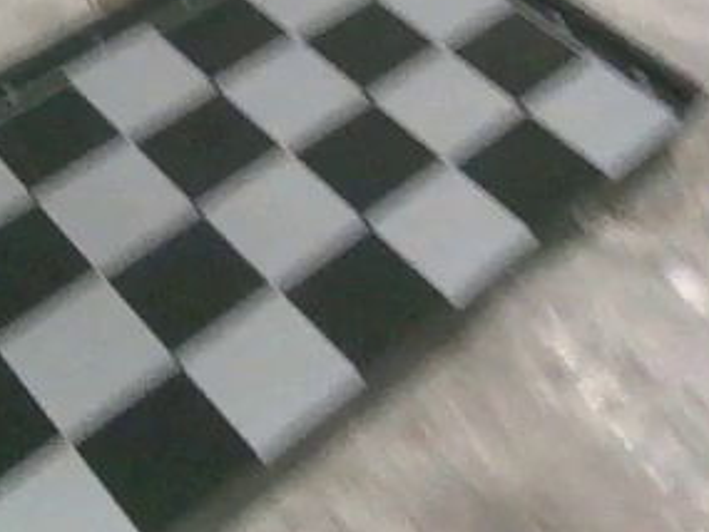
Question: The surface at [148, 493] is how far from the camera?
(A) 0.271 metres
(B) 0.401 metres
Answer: (A) 0.271 metres

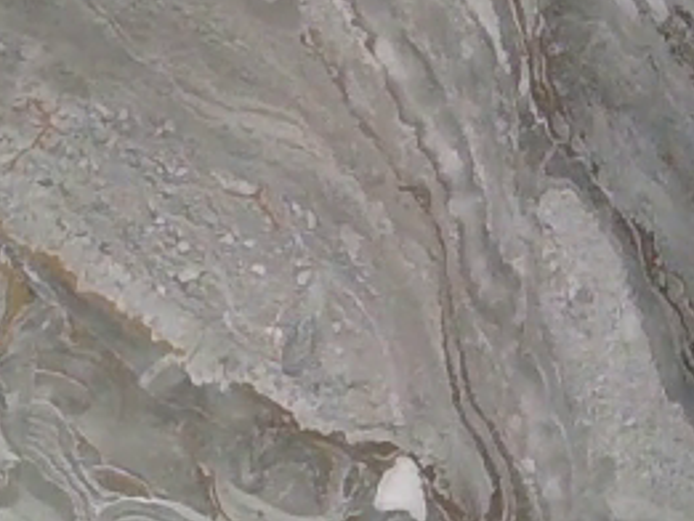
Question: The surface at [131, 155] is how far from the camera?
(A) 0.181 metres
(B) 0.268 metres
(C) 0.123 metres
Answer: (B) 0.268 metres

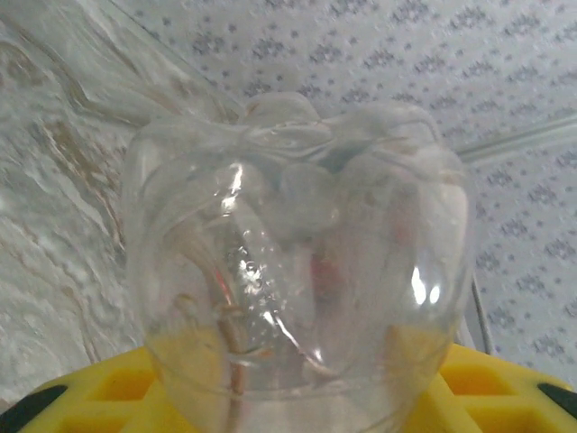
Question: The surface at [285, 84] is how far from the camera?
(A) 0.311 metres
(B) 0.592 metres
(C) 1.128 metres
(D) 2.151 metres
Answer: (B) 0.592 metres

